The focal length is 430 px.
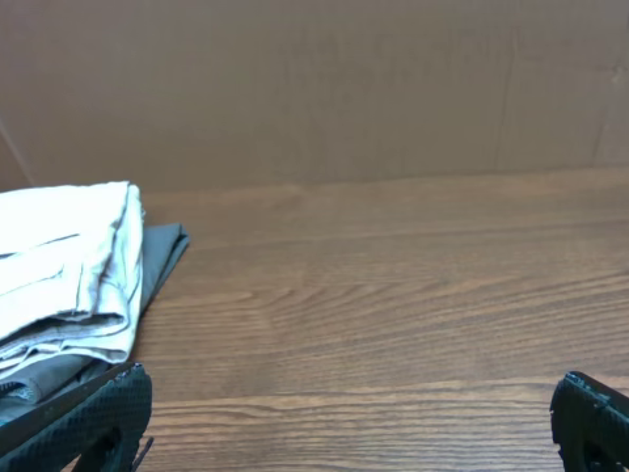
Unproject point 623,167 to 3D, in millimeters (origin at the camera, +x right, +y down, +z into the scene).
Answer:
(446, -100, 570)

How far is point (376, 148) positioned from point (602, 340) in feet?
1.203

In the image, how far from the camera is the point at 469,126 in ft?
1.830

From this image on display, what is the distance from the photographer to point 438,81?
20.89 inches

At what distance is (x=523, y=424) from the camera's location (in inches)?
10.05

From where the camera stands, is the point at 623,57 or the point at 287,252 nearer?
the point at 287,252

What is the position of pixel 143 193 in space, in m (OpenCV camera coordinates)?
(-0.243, -0.061, 0.636)

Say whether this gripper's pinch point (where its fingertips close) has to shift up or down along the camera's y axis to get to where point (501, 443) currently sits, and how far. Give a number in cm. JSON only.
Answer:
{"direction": "down", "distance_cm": 9.2}

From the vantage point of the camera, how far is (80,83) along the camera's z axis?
55.8cm

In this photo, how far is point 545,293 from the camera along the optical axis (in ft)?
1.179

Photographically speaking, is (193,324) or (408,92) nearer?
(193,324)

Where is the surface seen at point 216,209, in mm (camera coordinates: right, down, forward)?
(-125, -35, 567)

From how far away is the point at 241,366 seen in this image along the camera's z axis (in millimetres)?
325

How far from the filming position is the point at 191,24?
1.680ft

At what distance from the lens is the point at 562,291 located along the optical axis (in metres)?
0.359

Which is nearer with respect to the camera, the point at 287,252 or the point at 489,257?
the point at 489,257

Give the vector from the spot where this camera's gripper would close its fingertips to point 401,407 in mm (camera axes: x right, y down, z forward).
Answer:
(50, 80, 183)

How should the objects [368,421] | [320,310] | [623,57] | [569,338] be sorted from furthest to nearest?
1. [623,57]
2. [320,310]
3. [569,338]
4. [368,421]

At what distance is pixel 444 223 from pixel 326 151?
19.8 centimetres

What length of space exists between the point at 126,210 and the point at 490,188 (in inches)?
17.10

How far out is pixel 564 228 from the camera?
0.446 metres

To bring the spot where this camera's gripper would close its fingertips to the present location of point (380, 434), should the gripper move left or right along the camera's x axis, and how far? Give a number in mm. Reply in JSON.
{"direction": "right", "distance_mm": 33}

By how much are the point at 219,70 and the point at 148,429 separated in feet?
1.364

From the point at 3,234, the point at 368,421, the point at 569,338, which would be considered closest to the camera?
the point at 368,421

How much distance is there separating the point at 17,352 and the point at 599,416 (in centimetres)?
34.1

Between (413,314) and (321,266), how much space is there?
0.368ft

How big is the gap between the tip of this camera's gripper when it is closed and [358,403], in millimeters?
206
